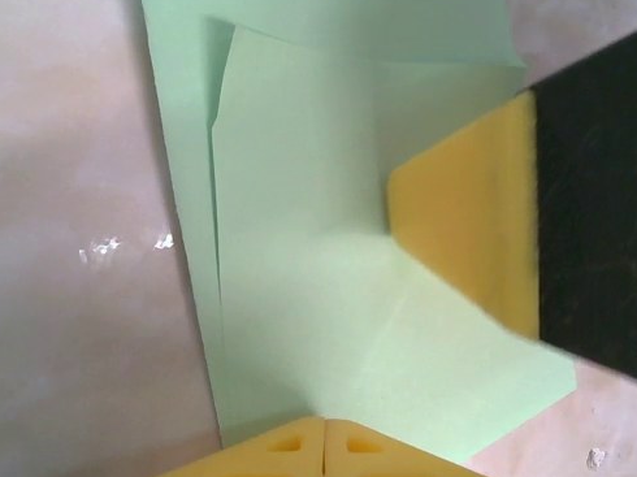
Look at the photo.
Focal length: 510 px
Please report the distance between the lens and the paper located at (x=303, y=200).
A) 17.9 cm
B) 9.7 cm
B
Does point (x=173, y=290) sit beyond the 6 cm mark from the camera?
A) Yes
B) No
A
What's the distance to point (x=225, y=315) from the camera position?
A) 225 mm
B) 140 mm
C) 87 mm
C
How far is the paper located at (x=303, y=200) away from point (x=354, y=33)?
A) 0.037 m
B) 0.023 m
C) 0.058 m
A
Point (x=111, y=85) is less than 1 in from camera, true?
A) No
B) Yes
A
